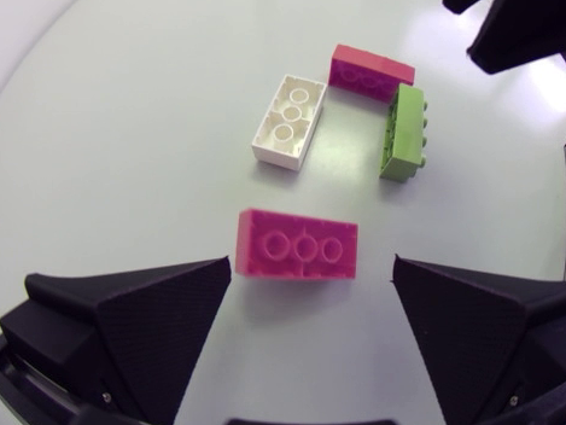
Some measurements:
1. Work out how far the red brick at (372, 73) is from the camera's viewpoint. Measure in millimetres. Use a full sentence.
The range from the camera to the red brick at (372, 73) is 173 mm.
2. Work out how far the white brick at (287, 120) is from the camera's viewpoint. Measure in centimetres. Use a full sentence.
From where the picture was taken, the white brick at (287, 120) is about 17 cm away.
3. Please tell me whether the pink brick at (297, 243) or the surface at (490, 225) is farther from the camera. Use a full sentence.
Comparing how far the pink brick at (297, 243) and the surface at (490, 225) are from the camera, the farther is the surface at (490, 225).
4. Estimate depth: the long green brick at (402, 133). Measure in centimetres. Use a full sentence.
The camera is separated from the long green brick at (402, 133) by 15 cm.
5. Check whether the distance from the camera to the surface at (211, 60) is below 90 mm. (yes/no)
No
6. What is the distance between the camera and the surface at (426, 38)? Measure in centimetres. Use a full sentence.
The z-distance from the camera to the surface at (426, 38) is 22 cm.
